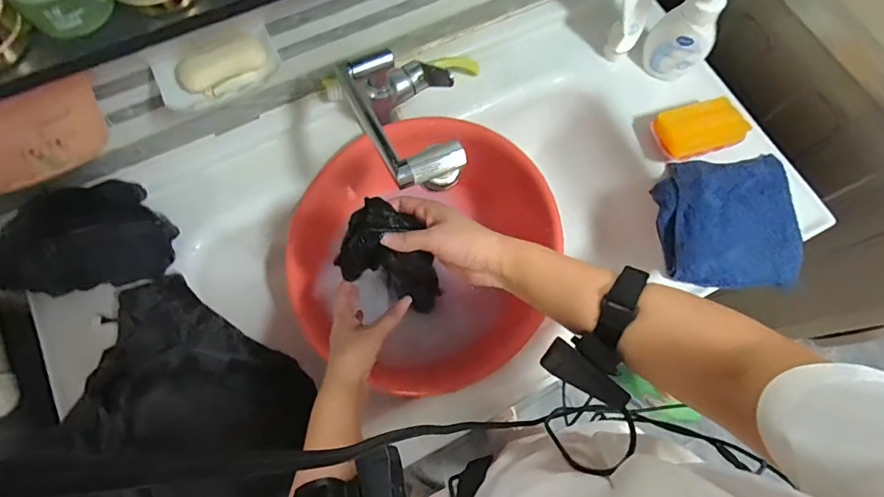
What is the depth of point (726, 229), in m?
0.62
